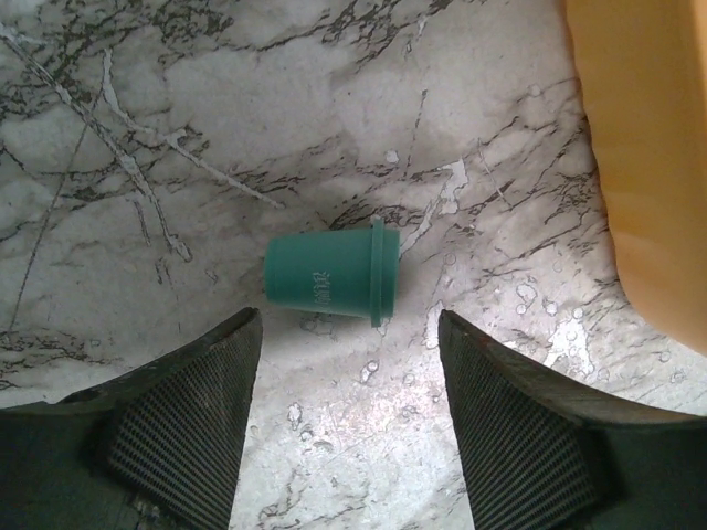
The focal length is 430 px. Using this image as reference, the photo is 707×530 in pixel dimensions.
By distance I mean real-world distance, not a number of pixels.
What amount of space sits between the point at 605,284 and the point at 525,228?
4.3cm

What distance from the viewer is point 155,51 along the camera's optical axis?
0.146 meters

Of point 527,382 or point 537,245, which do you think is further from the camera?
point 537,245

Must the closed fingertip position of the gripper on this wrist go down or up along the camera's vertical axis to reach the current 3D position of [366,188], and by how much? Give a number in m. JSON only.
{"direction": "up", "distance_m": 0.047}

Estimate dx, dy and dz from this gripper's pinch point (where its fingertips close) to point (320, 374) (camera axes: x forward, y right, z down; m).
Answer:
(0.022, -0.007, 0.025)

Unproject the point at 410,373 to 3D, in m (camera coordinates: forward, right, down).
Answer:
(0.175, 0.023, 0.043)

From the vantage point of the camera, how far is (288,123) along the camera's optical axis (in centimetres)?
15.4

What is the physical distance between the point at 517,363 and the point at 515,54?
11.9 centimetres

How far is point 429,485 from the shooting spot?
0.185 m

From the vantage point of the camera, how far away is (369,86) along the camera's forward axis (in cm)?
15.4

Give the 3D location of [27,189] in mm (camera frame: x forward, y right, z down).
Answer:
(149, -114, -27)

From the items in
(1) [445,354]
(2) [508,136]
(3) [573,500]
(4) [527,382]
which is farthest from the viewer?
(2) [508,136]

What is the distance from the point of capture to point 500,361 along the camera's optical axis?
97mm

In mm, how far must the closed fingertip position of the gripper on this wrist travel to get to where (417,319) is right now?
38

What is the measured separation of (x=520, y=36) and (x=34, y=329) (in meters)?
0.208

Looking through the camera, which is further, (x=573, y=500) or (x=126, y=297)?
(x=126, y=297)

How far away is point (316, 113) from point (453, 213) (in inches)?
2.48

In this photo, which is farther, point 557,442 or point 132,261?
point 132,261

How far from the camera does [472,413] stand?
10.8 cm

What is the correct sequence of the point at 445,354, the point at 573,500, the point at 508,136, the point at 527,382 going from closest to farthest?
the point at 573,500, the point at 527,382, the point at 445,354, the point at 508,136

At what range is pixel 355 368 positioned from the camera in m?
0.172

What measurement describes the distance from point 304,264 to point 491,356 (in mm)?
64

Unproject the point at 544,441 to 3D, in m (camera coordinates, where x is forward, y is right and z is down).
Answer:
(0.068, 0.030, 0.028)

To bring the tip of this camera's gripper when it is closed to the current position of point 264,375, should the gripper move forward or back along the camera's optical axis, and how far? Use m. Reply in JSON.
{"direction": "forward", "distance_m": 0.020}

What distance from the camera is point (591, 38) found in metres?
0.137

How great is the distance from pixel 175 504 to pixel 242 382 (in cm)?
4.6

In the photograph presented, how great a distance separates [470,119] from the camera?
16.0 cm
